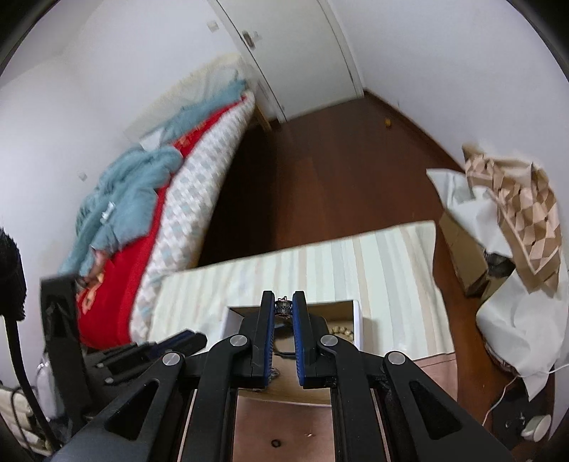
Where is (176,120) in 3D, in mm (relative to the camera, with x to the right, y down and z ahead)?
(-1024, -1166, 1700)

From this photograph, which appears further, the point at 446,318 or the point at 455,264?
the point at 455,264

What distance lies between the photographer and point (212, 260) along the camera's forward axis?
1.179 meters

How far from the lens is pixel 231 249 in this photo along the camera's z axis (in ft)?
3.848

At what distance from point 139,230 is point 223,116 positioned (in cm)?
102.8

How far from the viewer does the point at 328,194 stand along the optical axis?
1.124 m

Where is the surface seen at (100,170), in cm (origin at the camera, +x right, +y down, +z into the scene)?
(-230.9, -90.1, 194.7)

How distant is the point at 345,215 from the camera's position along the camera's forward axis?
3.257 feet

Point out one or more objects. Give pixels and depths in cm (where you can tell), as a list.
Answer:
- box [357, 320]: 21.3 cm
- thin necklace [283, 307]

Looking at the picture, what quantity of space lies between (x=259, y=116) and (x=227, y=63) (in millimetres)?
638

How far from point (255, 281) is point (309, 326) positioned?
31.3 cm

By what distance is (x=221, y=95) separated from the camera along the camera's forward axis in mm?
1484

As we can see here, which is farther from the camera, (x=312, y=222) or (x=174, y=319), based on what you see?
(x=312, y=222)

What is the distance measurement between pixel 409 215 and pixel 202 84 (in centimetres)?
200.6

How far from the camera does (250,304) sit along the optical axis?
1.208 ft

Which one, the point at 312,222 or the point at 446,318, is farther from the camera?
the point at 312,222

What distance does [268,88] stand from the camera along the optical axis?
173.9 cm

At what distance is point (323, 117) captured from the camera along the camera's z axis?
174.1 cm
